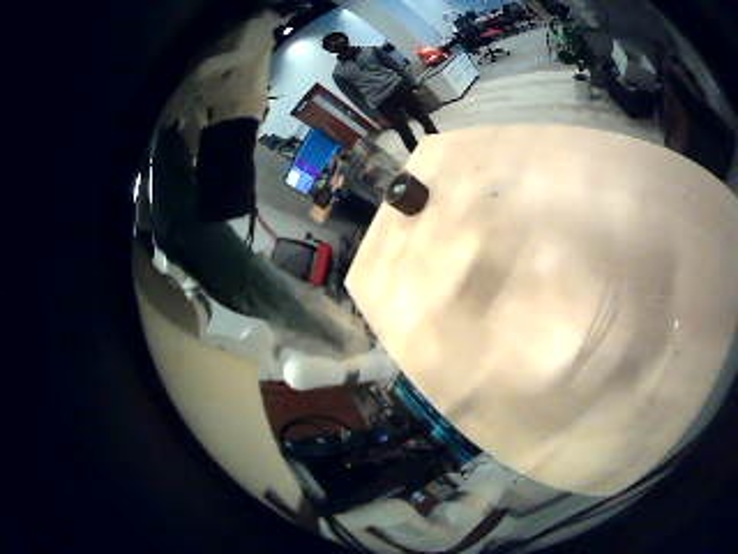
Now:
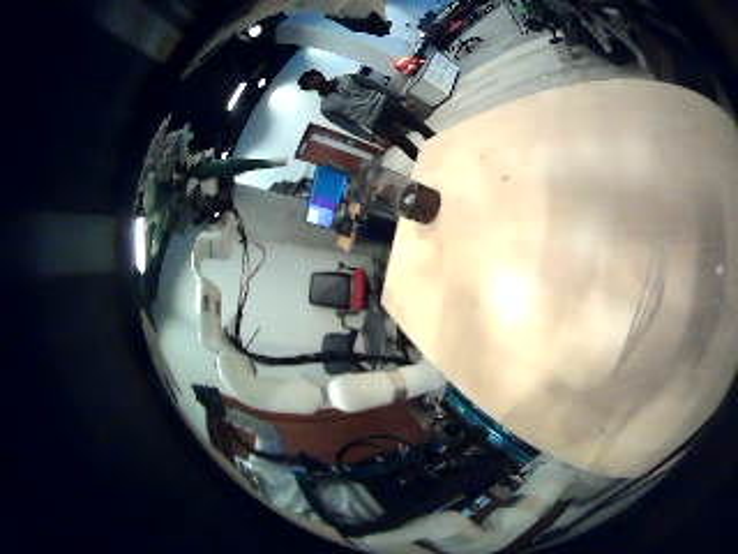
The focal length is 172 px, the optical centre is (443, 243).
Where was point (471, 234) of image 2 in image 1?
[450, 236]
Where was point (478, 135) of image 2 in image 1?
[479, 146]
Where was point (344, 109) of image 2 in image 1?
[357, 80]
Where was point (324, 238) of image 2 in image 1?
[298, 205]
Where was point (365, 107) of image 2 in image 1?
[378, 84]
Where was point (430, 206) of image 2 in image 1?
[416, 200]
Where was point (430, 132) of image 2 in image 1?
[432, 127]
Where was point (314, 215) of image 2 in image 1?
[294, 179]
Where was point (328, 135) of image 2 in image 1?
[331, 100]
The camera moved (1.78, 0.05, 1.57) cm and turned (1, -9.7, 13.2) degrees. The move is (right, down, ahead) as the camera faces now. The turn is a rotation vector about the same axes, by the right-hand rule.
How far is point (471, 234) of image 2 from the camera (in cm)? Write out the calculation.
Match in image 1: (450, 236)
Lens distortion: small
Corrected for the turn = (450, 236) rotated by (-1, 9.7, -13.2) degrees = (478, 234)
Shift in x = 478 − 471 = 7 px, too small to triangulate
Depth by eye ≈ 40.3 cm
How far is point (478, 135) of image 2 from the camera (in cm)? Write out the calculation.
Match in image 1: (479, 146)
Lens distortion: too large to triangulate
Depth by eye ≈ 44.4 cm
